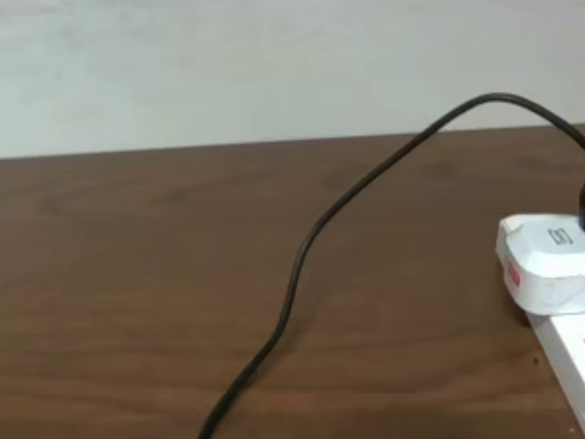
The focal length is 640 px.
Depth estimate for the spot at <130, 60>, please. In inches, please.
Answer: The depth is 22.6 inches.
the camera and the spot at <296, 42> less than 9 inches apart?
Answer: no
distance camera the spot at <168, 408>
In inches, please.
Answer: Roughly 12.8 inches from the viewpoint.
